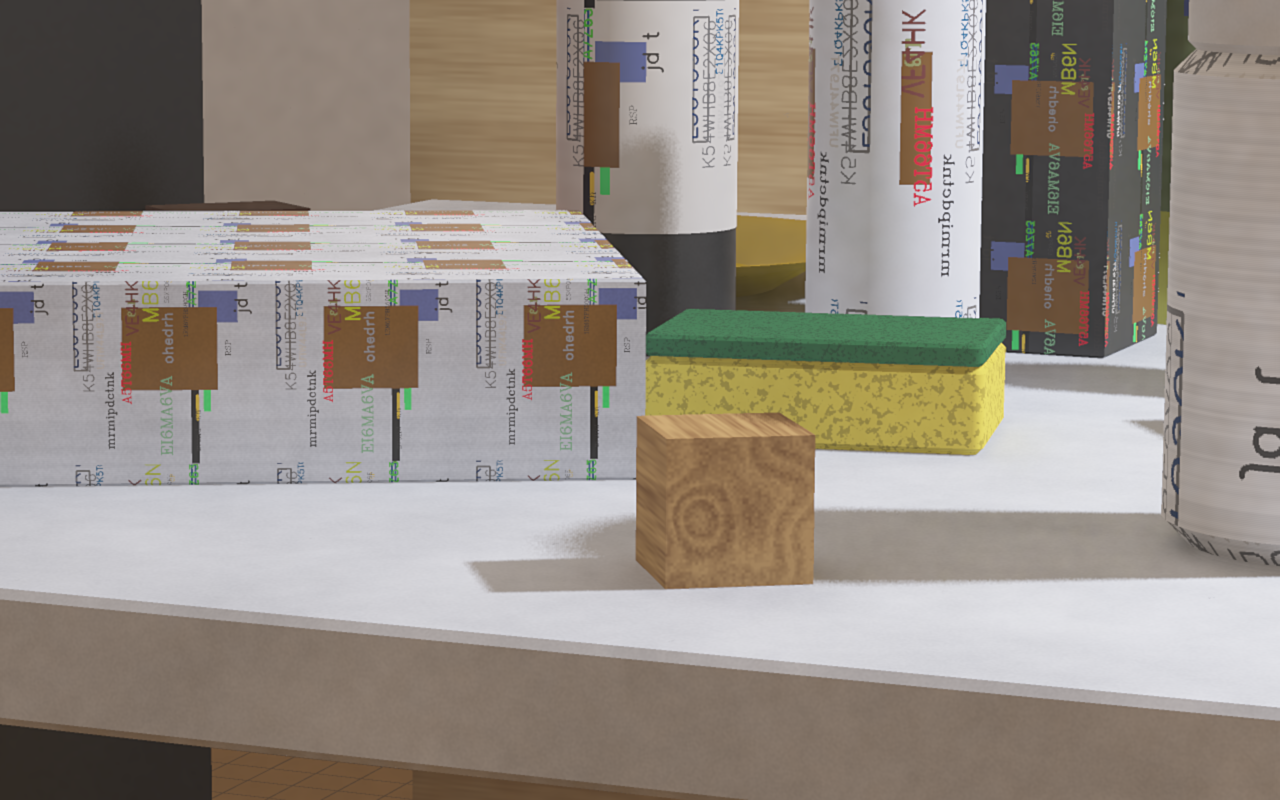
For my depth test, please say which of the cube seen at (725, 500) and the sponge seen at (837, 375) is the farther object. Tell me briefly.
The sponge is more distant.
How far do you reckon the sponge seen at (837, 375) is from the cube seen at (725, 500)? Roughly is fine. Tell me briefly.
It comes to 7 in.
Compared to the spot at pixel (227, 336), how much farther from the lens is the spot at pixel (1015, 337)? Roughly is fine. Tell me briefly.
10 in more distance.
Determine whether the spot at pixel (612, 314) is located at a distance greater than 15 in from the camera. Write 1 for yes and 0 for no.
1
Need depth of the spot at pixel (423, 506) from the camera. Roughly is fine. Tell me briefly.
The spot at pixel (423, 506) sits about 32 in away.
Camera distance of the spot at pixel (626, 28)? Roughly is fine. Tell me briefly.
The depth is 42 in.
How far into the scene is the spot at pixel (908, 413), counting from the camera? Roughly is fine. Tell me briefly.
Roughly 35 in from the viewpoint.
